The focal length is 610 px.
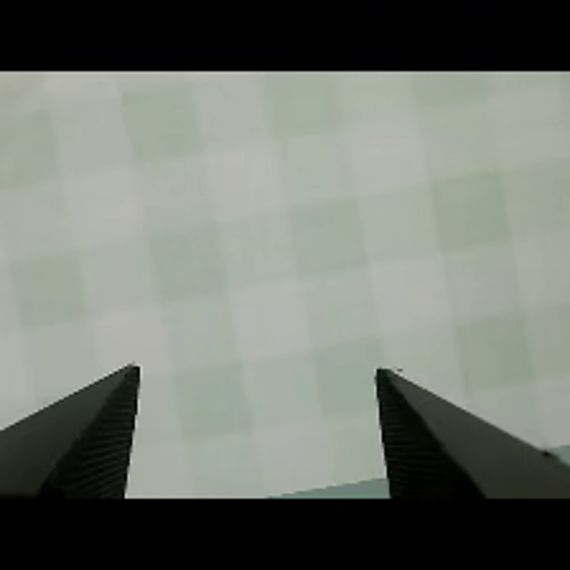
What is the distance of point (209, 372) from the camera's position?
332 mm

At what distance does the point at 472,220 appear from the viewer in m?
0.327

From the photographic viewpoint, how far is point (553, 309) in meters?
0.328

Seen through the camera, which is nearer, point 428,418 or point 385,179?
point 428,418

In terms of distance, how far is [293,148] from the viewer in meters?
0.328

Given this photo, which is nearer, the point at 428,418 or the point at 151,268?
the point at 428,418

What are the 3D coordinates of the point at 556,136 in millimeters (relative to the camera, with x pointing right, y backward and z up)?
(154, -325, 85)

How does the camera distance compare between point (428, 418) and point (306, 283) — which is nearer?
point (428, 418)

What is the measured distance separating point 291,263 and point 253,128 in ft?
0.247

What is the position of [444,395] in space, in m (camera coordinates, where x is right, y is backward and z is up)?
(0.096, -0.330, -0.055)

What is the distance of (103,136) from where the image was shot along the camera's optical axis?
0.329 meters

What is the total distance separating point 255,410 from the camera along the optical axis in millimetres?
333

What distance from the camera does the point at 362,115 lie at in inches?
12.86

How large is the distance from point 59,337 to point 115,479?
243mm

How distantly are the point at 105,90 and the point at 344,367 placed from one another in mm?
197

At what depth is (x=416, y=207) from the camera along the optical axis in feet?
1.075

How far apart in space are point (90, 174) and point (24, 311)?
83 mm

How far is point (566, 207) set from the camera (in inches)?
12.84

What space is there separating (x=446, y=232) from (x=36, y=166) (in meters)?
0.223

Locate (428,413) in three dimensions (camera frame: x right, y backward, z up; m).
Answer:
(0.026, -0.097, -0.019)

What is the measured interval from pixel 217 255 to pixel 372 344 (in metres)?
0.097
